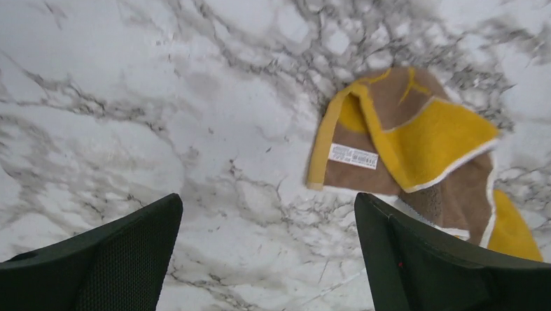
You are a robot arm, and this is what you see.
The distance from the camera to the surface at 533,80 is 34.6 centimetres.
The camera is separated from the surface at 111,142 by 25.0 centimetres.
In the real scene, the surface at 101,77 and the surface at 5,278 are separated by 21.7 centimetres, point to point.
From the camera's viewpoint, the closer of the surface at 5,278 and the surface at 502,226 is the surface at 5,278.
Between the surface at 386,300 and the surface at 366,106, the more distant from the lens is the surface at 366,106.
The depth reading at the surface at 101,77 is 23.6 centimetres.
